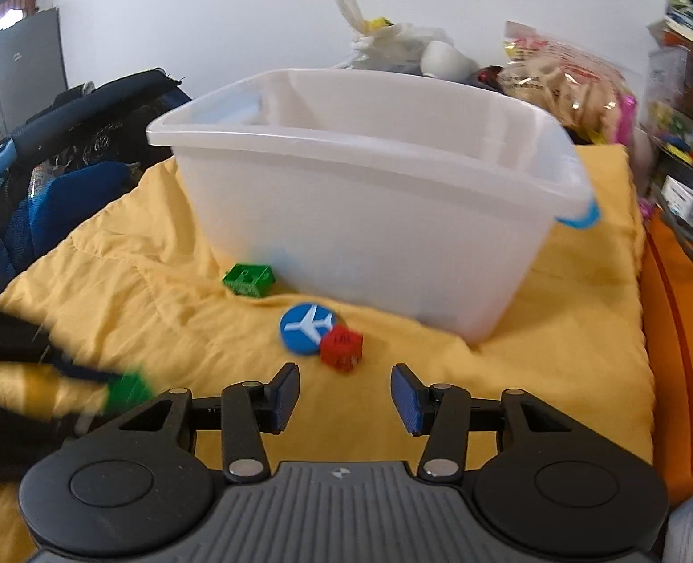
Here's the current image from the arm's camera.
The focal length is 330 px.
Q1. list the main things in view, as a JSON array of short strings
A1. ["translucent white plastic bin", "yellow cloth", "red block", "green blocks", "round blue piece with white mark", "black gripper", "plastic bags"]

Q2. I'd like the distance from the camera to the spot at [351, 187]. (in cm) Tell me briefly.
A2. In camera coordinates, the spot at [351, 187] has a depth of 16.3cm.

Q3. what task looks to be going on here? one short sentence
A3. Looks like small coloured pieces are being picked up, probably to go in the plastic bin.

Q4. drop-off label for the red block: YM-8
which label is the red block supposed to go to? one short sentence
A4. The red block goes to YM-8.

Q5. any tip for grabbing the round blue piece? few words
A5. Grip by its edges, avoid neighbouring block.

